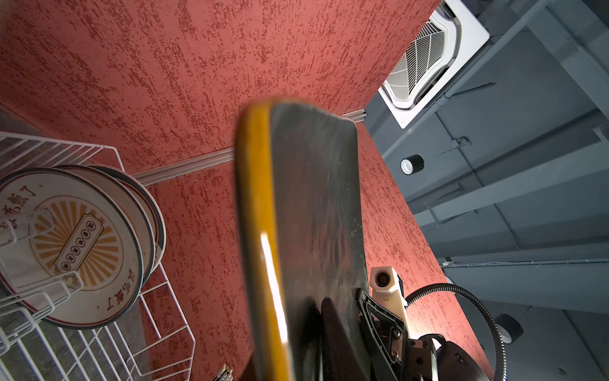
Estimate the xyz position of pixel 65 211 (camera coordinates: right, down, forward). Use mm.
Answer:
(-298, 27, 270)

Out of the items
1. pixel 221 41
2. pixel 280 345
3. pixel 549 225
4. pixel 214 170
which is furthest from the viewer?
pixel 549 225

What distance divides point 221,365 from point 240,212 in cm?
73.7

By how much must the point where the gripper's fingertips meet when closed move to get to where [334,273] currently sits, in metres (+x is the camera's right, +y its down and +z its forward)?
(0.020, -0.005, 0.030)

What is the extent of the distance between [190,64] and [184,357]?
0.699 m

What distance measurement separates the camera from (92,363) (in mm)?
364

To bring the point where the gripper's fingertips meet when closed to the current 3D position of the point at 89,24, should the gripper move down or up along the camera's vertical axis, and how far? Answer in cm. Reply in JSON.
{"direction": "up", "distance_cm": 28.4}

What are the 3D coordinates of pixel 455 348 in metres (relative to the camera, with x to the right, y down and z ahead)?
(0.191, 0.185, 0.266)

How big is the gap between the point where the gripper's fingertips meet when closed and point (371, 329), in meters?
0.139

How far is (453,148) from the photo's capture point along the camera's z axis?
2.615 meters

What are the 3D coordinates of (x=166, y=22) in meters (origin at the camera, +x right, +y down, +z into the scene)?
(-0.227, -0.262, 0.359)

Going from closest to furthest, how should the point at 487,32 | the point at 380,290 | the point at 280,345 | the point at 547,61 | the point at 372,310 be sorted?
the point at 280,345, the point at 372,310, the point at 380,290, the point at 487,32, the point at 547,61

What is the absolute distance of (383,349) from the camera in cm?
19.6

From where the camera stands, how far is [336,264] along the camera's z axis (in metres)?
0.129

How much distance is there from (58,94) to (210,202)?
1.385 feet

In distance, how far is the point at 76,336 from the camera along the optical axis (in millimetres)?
350

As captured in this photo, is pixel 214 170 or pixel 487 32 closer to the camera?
pixel 214 170

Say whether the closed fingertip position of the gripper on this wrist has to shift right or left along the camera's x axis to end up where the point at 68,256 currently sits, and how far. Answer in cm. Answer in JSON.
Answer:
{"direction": "left", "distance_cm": 30.8}

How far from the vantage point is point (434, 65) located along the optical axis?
1718 mm

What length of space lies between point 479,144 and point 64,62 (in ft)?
10.423

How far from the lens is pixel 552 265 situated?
192.6 centimetres

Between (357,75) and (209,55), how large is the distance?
45.7cm

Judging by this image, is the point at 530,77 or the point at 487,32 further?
the point at 530,77

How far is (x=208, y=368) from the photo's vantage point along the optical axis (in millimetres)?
596

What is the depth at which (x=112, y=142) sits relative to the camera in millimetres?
539

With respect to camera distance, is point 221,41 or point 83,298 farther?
point 221,41

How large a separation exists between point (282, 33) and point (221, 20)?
127 millimetres
